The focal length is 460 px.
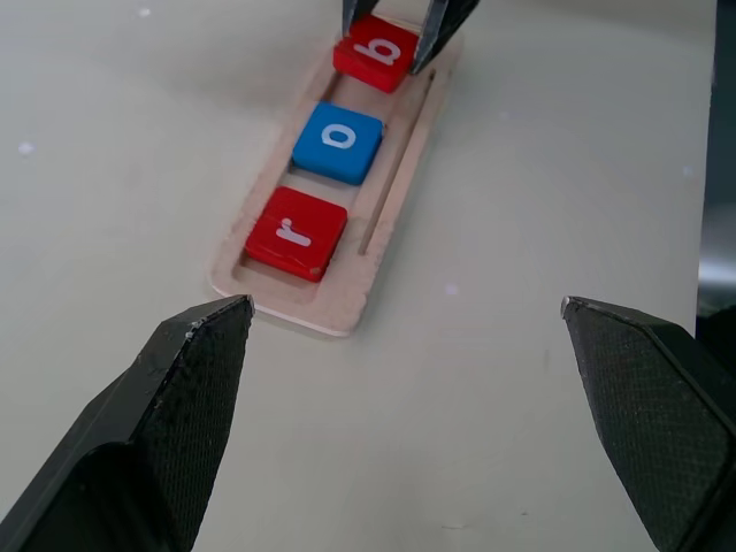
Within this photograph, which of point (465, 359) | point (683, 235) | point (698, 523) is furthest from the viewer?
point (683, 235)

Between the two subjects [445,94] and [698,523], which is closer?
[698,523]

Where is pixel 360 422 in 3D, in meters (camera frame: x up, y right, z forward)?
(-0.050, -0.003, 0.156)

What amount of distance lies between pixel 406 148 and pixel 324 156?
0.037 metres

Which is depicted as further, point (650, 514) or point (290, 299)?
point (290, 299)

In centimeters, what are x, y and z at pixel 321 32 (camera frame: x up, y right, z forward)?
(12.5, -2.4, 23.2)

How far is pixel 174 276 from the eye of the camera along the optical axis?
177 millimetres

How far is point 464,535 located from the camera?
5.62 inches

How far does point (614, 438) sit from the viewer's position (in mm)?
82

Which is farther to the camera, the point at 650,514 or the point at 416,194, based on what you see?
the point at 416,194

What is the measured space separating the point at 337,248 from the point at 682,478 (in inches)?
5.32

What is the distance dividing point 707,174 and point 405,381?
173mm

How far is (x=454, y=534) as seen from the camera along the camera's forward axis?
0.469 feet

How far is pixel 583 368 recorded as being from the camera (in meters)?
0.096

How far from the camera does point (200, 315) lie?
0.081m

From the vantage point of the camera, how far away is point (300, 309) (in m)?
0.171

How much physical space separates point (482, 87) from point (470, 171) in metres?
0.051

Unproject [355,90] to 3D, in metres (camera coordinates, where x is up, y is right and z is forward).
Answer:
(0.088, -0.006, 0.215)

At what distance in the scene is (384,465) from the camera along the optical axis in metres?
0.150

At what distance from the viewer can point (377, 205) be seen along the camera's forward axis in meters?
0.189

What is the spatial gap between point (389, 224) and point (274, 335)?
0.208 ft

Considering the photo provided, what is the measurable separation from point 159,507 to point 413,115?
0.618ft

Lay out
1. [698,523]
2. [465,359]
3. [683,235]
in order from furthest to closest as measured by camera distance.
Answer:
1. [683,235]
2. [465,359]
3. [698,523]
